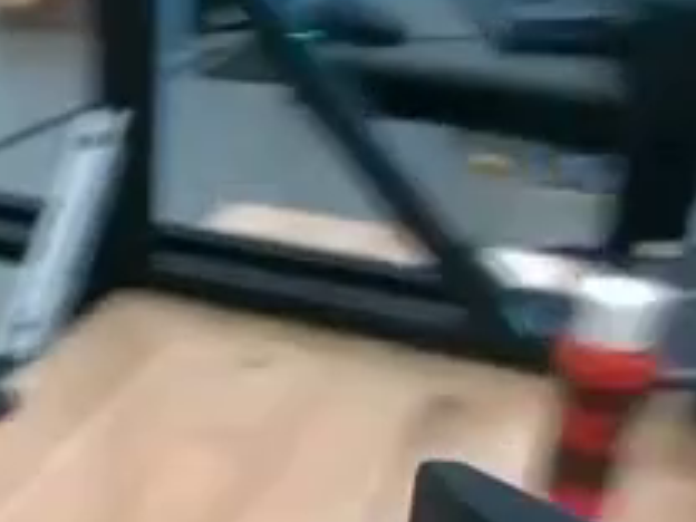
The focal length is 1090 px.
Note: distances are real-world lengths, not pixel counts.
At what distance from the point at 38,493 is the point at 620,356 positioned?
24.2cm

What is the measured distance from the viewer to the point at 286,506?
0.462 metres

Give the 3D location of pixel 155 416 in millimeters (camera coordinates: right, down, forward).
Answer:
(-93, 75, 517)

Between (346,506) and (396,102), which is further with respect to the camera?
(396,102)

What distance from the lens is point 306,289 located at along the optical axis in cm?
64.2

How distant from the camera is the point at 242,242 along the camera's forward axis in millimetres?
686

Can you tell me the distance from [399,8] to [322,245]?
500 mm

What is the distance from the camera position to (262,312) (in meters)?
0.641

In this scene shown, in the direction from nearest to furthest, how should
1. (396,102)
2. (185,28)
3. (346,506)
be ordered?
(346,506) < (185,28) < (396,102)

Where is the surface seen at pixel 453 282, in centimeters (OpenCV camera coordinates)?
(5.2, 1.3, 60.4)

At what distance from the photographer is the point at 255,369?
0.575 m

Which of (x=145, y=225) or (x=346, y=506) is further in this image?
(x=145, y=225)

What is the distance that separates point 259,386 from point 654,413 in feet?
0.637

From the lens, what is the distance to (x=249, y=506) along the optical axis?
1.503 feet

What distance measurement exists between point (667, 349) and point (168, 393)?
252mm

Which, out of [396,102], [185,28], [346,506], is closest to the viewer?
[346,506]

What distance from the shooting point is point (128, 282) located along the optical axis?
0.649m

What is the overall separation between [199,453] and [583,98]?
0.595 m

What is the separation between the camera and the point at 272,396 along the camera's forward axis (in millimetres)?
549

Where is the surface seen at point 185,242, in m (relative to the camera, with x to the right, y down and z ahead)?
(-0.102, -0.012, 0.680)

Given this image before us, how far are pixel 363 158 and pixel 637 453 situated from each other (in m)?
0.198

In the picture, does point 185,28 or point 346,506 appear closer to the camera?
point 346,506

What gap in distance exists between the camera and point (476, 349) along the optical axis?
24.03 inches
